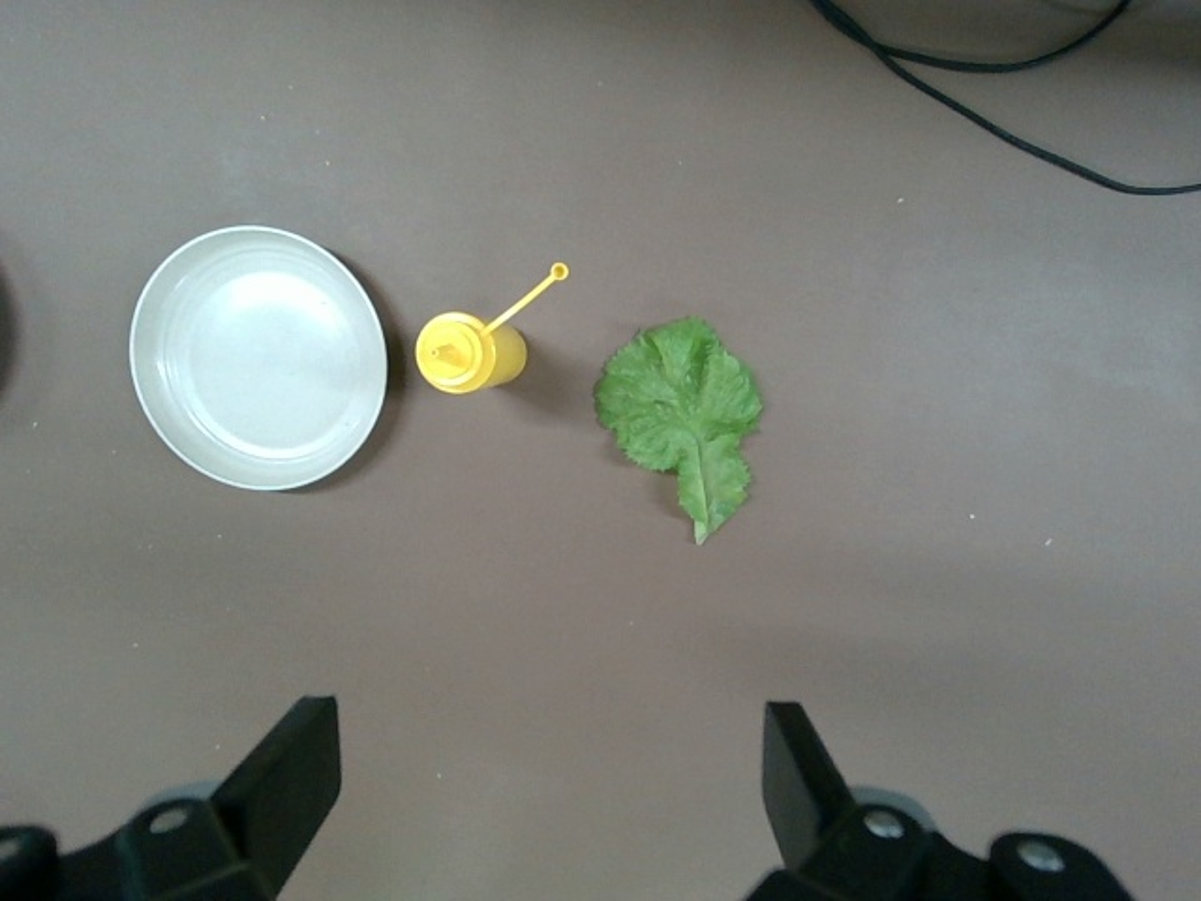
[request] Could the gripper sweep through the whole left half of the photo and hit the plate located at 256,336?
[reply] yes
[request] If you cut the photo in half but wanted to keep the plate located at 256,336, which half would you throw away, right or left?
[reply] right
